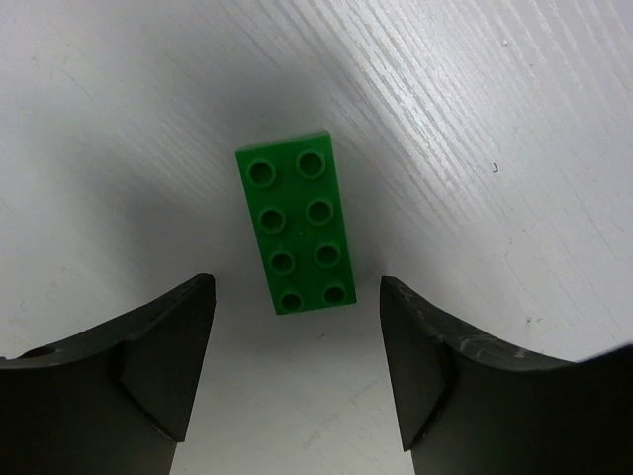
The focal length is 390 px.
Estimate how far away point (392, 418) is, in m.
0.181
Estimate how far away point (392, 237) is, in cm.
14.6
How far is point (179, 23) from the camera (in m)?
0.120
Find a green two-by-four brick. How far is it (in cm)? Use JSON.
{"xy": [297, 230], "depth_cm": 13.3}
